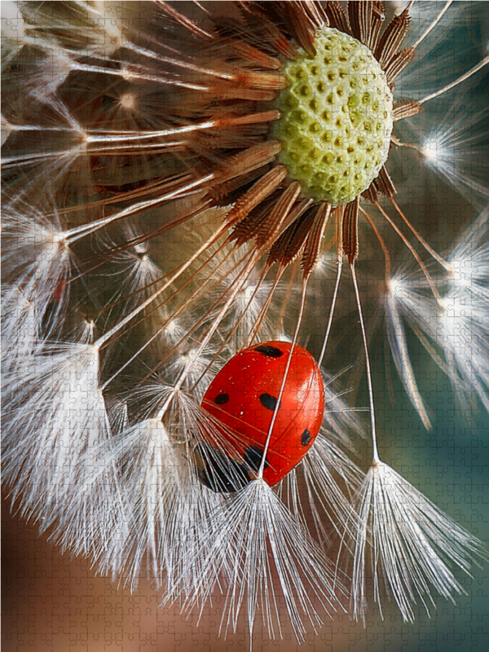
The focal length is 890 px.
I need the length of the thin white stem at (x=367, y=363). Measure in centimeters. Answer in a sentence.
I'd guess 1.0 centimeters.
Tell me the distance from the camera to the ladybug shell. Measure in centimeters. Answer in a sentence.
That's 3.9 centimeters.
